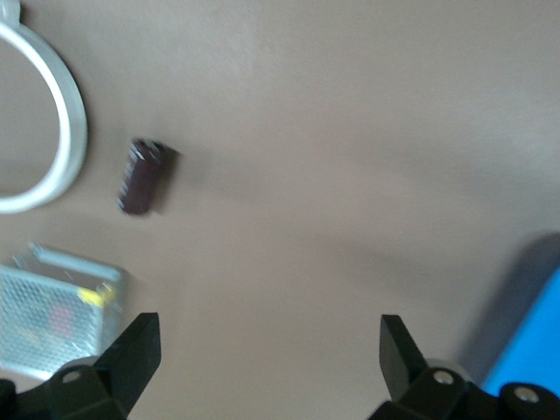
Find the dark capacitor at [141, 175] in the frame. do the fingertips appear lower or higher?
Lower

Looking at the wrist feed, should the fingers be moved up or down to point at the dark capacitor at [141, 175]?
Up

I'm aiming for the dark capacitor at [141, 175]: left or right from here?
Left

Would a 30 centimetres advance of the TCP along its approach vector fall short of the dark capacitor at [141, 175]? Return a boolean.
False

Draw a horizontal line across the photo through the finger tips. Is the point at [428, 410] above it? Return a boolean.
False

